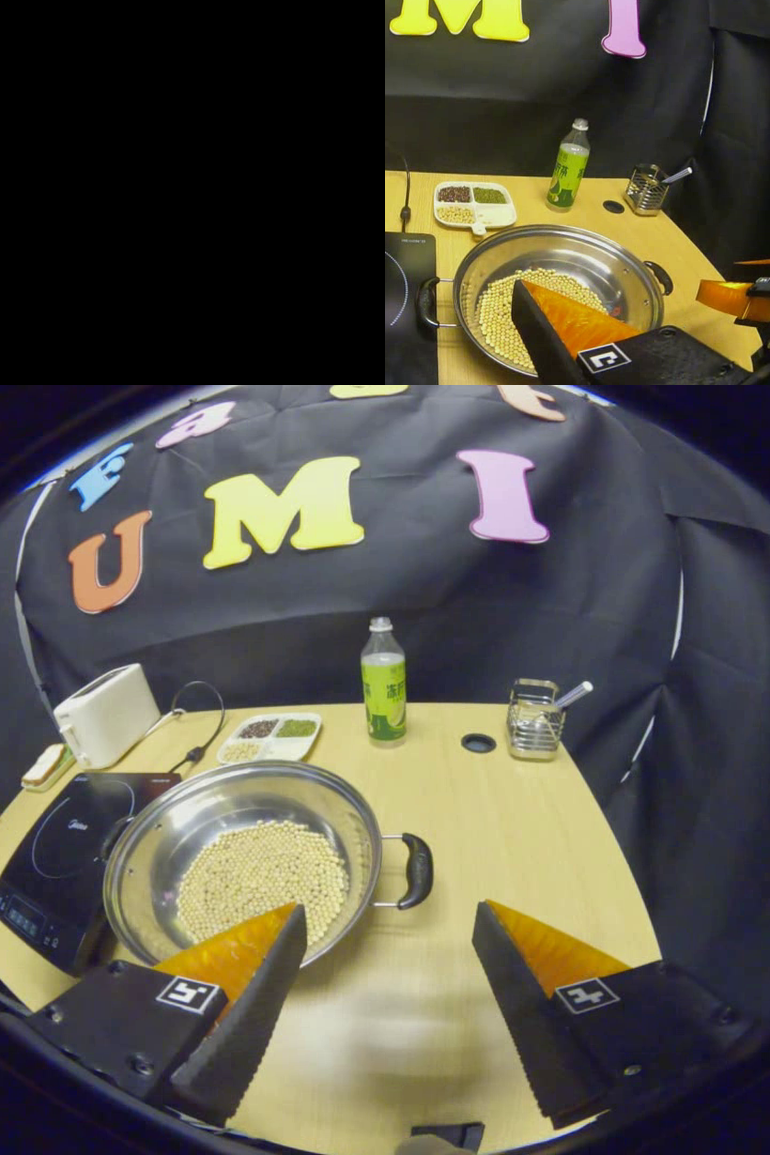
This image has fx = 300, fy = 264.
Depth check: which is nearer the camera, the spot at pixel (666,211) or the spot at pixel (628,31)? The spot at pixel (628,31), it seems.
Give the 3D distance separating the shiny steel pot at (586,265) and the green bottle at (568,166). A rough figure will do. Best guess: 23 centimeters.
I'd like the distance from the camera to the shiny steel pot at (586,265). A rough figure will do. 46 centimeters from the camera.
